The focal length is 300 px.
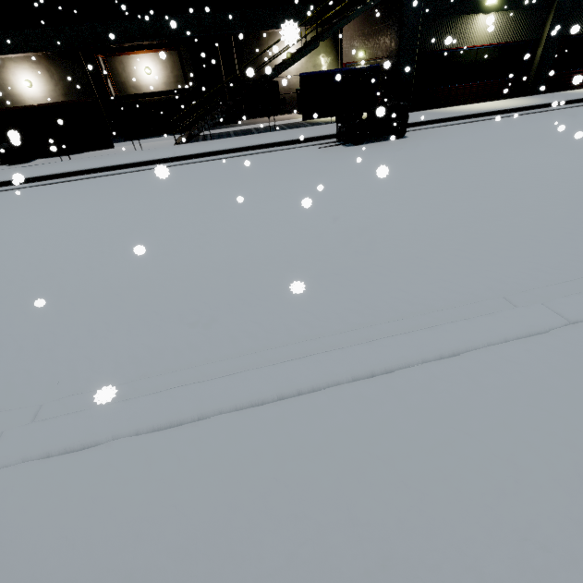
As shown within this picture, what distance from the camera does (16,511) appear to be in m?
1.93

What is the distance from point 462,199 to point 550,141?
6012mm

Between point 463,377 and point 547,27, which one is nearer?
point 463,377

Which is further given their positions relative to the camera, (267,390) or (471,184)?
(471,184)

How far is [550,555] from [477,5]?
67.0 ft

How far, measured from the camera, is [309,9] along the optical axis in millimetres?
17530

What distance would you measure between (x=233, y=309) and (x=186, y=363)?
3.09ft

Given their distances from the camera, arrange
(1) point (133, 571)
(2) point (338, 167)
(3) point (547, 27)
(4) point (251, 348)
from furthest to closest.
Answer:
1. (3) point (547, 27)
2. (2) point (338, 167)
3. (4) point (251, 348)
4. (1) point (133, 571)

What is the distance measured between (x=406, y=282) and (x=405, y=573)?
3.05 meters

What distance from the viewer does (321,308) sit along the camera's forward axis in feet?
12.2

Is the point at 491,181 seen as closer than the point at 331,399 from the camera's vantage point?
No

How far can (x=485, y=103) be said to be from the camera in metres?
15.2

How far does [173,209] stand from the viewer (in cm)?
728

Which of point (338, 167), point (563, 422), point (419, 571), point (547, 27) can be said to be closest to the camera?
point (419, 571)

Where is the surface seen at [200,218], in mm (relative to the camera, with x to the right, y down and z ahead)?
(-2040, -1628, 6589)

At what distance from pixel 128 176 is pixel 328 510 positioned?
12152mm

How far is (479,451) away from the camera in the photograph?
1952 millimetres

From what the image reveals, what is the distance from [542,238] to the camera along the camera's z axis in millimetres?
4518

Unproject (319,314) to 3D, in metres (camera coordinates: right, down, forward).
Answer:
(0.34, 0.28, 3.60)

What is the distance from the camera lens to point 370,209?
6095mm

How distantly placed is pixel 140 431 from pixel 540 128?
14.9 meters

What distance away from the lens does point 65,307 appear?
4256mm

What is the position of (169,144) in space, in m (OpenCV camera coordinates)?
(-6.25, -7.53, 15.12)
